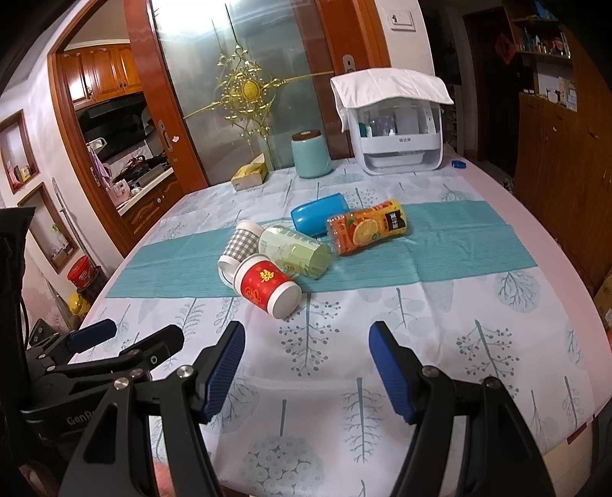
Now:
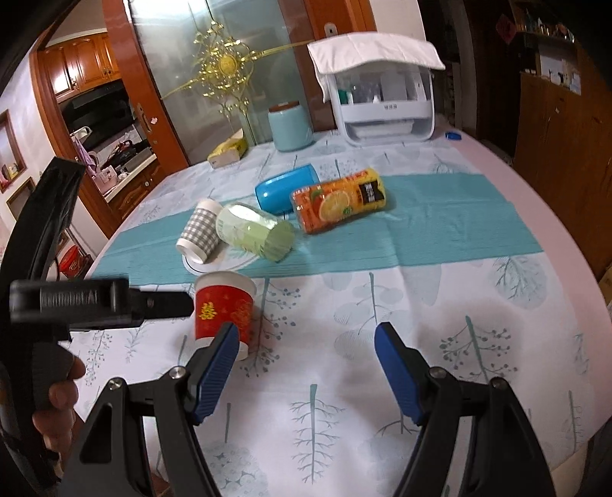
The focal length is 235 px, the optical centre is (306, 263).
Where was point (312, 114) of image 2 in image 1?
[328, 141]
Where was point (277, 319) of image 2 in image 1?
[322, 327]
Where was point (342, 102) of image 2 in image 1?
[362, 135]
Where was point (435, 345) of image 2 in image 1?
[452, 342]
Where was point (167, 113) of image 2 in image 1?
[189, 132]
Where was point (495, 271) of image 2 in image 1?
[497, 284]
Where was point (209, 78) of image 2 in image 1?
[232, 101]
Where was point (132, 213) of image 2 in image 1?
[153, 228]
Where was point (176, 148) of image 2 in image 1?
[196, 167]
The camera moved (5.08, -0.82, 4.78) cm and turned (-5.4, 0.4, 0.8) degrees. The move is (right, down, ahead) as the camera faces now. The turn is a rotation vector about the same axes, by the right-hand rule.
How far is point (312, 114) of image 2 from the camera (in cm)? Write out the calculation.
Same point in image 1: (328, 141)
Lens distortion: too large to triangulate
Estimated depth ≈ 69.1 cm
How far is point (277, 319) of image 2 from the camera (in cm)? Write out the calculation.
Same point in image 1: (322, 327)
Lens distortion: small
With the camera's turn undone = (322, 327) rotated by (5.4, -0.4, -0.8) degrees = (321, 304)
Shift in x = 321 - 277 = 44 px
Pixels from centre = 321 - 306 = 15 px
Depth = (focal length · move right - pixels from centre · move ahead) / shift = (235 · 5.08 - 15 · 4.78) / 44 = (1193.8 - 71.7) / 44 = 1122.1 / 44 = 25.5 cm
